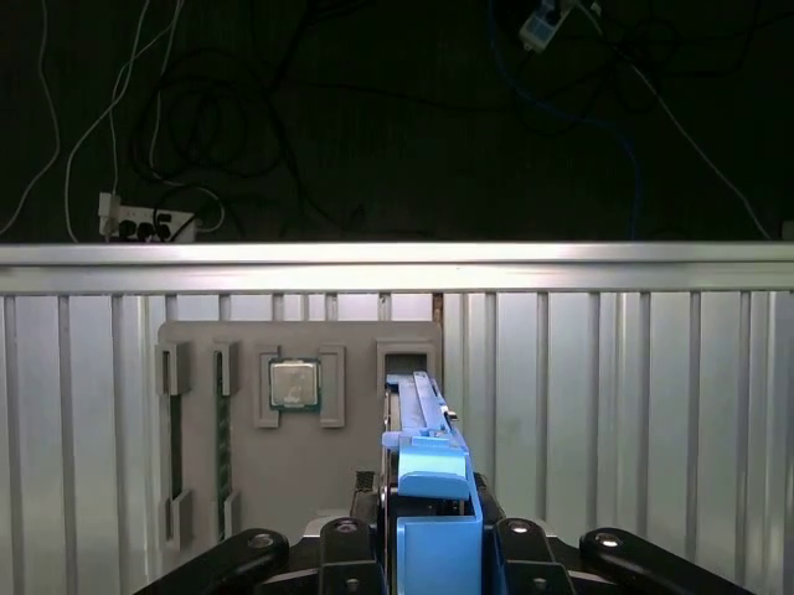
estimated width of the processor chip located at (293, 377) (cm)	3.3
